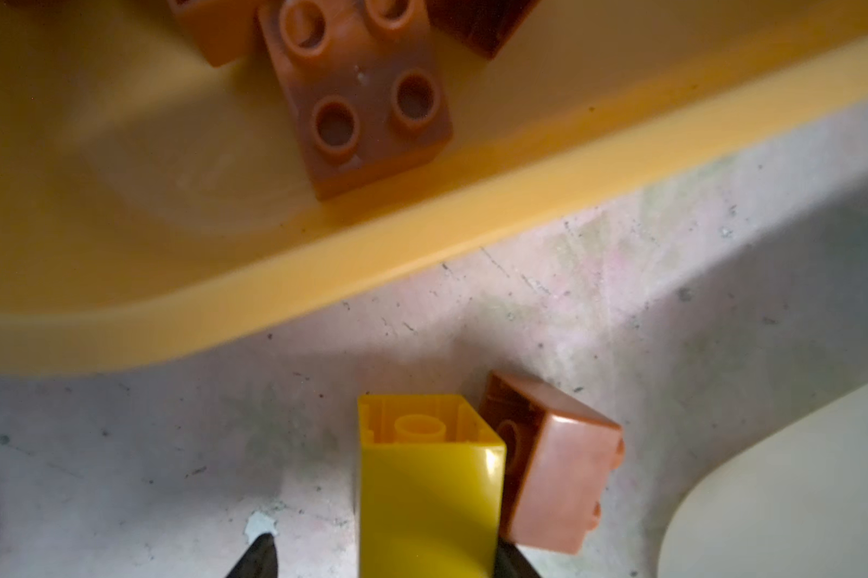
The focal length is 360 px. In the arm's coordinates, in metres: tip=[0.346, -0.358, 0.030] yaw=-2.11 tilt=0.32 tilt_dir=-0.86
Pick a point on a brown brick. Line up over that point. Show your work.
Brown brick: pixel (558, 467)
Where the gripper would land: (377, 543)
Offset right in the picture ≈ 0.039 m
Offset up in the picture ≈ 0.024 m
Picture right, in the arm's axes = (cos(yaw), sin(yaw)) = (cos(-2.11), sin(-2.11)) = (-0.513, -0.858)
Picture up, in the arm's axes = (-sin(yaw), cos(yaw)) = (0.858, -0.513)
Move = offset right · picture right + offset up · picture up = 0.039 · (-0.513, -0.858) + 0.024 · (0.858, -0.513) = (0.001, -0.046) m
Goal = tip + move = (0.346, -0.358) + (0.001, -0.046) = (0.347, -0.404) m
Distance to move = √(0.001² + (-0.046)²) = 0.046 m
Lined up before the move (within 0.02 m)? 0.046 ≥ 0.02, so no
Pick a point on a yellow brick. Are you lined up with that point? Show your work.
Yellow brick: pixel (425, 506)
Where the gripper would land: (377, 543)
Offset right in the picture ≈ 0.009 m
Offset up in the picture ≈ 0.018 m
Picture right, in the arm's axes = (cos(yaw), sin(yaw)) = (cos(-2.11), sin(-2.11)) = (-0.513, -0.858)
Picture up, in the arm's axes = (-sin(yaw), cos(yaw)) = (0.858, -0.513)
Move = offset right · picture right + offset up · picture up = 0.009 · (-0.513, -0.858) + 0.018 · (0.858, -0.513) = (0.011, -0.017) m
Goal = tip + move = (0.346, -0.358) + (0.011, -0.017) = (0.357, -0.375) m
Distance to move = √(0.011² + (-0.017)²) = 0.02025 m
Lined up (within 0.02 m)? 0.02025 ≥ 0.02, so no
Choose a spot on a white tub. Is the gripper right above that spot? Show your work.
White tub: pixel (801, 516)
Where the gripper would land: (377, 543)
Offset right in the picture ≈ 0.111 m
Offset up in the picture ≈ 0.006 m
Picture right, in the arm's axes = (cos(yaw), sin(yaw)) = (cos(-2.11), sin(-2.11)) = (-0.513, -0.858)
Picture up, in the arm's axes = (-sin(yaw), cos(yaw)) = (0.858, -0.513)
Move = offset right · picture right + offset up · picture up = 0.111 · (-0.513, -0.858) + 0.006 · (0.858, -0.513) = (-0.052, -0.098) m
Goal = tip + move = (0.346, -0.358) + (-0.052, -0.098) = (0.294, -0.456) m
Distance to move = √((-0.052)² + (-0.098)²) = 0.111 m
Lined up (within 0.02 m)? 0.111 ≥ 0.02, so no
